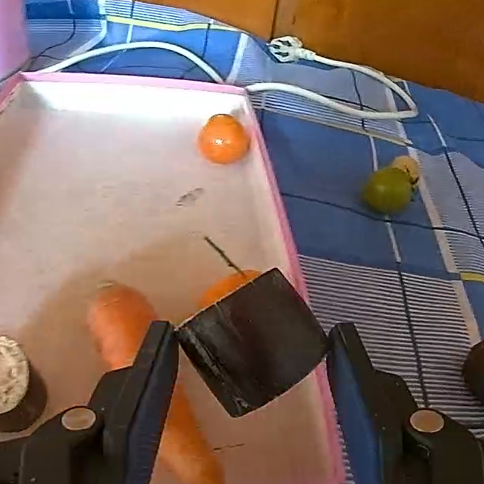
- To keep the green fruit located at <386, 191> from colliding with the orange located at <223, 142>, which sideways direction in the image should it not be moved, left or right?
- left
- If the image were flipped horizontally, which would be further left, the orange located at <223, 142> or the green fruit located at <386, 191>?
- the green fruit
